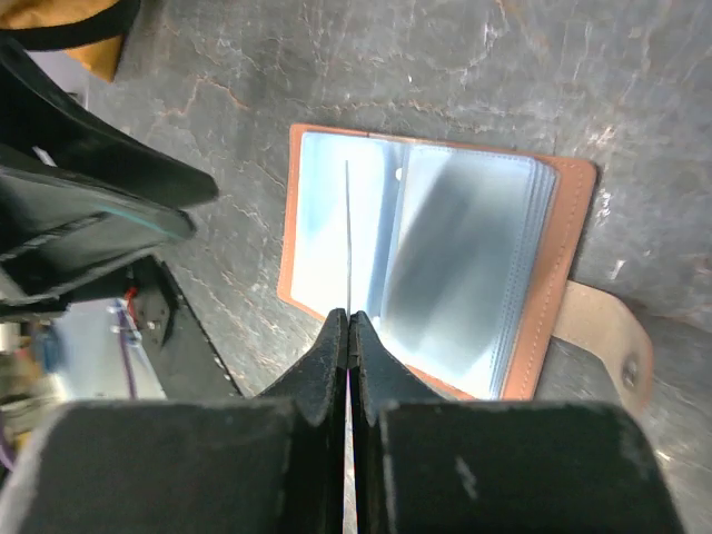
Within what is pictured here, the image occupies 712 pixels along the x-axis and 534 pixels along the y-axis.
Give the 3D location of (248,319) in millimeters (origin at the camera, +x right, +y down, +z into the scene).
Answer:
(-76, 37, 314)

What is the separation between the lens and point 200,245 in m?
0.36

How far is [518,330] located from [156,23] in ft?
1.28

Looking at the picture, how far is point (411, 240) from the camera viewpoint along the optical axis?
7.52 inches

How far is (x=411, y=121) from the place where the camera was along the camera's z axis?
19.6 centimetres

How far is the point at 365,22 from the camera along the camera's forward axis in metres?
0.21

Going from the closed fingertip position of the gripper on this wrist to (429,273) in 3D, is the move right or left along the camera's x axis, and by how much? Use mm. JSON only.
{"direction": "right", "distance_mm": 34}

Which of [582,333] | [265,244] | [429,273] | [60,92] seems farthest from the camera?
[265,244]

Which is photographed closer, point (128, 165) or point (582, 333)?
point (582, 333)

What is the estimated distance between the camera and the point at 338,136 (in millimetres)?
216

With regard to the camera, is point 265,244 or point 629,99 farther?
point 265,244

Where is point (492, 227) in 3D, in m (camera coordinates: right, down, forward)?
(0.052, -0.016, 0.165)

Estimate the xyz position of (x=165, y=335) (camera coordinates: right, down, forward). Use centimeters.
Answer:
(-18.0, 6.3, 41.3)

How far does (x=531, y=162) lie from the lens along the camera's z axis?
15.2 cm

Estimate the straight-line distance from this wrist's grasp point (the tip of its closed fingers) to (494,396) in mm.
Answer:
71

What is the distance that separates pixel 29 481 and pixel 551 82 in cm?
17.2

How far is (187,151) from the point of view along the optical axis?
13.94 inches

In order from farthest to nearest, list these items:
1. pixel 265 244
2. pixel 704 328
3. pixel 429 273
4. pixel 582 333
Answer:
1. pixel 265 244
2. pixel 429 273
3. pixel 582 333
4. pixel 704 328

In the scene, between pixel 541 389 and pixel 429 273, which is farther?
pixel 429 273

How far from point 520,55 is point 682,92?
0.180 ft

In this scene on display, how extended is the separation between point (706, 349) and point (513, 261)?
2.47 inches

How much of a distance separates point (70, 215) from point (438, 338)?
16.8cm

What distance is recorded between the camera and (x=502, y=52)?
16.3cm

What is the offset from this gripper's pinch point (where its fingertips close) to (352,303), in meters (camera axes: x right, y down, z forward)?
(0.001, 0.000, 0.075)

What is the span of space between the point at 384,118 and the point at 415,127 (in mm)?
19

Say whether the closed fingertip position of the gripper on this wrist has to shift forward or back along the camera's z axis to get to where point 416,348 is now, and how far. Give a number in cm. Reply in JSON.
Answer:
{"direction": "forward", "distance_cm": 4.6}

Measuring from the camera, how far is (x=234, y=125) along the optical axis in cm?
30.0
